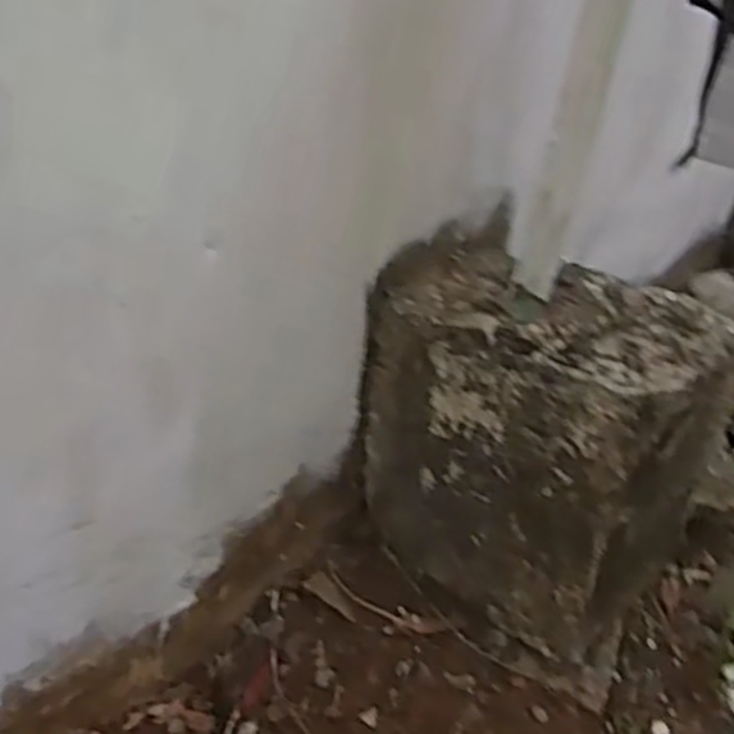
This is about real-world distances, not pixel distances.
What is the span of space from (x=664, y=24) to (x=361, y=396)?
0.589 meters

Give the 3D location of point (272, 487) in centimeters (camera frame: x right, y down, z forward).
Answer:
(-9.1, 11.6, 84.5)

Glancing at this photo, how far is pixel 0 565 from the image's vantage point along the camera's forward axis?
0.630 meters

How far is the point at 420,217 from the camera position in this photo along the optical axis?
32.98 inches

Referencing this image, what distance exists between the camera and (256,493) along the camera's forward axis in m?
0.830

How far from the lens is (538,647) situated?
2.776 ft

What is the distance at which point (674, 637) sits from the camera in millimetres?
917

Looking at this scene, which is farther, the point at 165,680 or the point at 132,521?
the point at 165,680

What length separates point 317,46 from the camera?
0.627 m

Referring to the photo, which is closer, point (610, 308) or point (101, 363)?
point (101, 363)

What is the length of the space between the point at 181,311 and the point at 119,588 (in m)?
0.254

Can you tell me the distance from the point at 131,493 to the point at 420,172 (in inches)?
14.97

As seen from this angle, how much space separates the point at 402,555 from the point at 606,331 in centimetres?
33.1

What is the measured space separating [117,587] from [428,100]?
49.2cm

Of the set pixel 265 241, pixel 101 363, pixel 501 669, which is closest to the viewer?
pixel 101 363

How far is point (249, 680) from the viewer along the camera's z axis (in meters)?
0.837

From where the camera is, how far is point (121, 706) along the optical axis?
798 millimetres

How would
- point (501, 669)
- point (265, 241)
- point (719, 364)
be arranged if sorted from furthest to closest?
point (501, 669) → point (719, 364) → point (265, 241)

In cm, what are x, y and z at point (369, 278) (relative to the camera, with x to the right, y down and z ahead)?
(0.2, -8.2, 81.3)

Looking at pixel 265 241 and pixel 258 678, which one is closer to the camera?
pixel 265 241

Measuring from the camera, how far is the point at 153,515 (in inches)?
28.67

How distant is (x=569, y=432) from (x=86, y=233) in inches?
16.07

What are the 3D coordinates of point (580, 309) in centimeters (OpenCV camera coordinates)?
(19.8, -5.3, 81.6)
